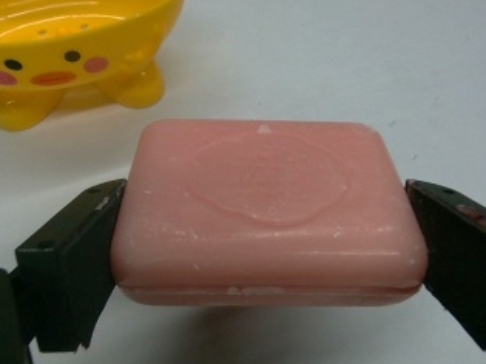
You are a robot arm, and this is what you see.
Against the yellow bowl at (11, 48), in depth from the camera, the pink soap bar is closer.
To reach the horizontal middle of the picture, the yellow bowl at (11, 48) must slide right.
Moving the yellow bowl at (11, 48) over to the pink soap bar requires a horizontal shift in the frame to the right.
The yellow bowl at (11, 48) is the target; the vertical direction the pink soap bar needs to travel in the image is up.
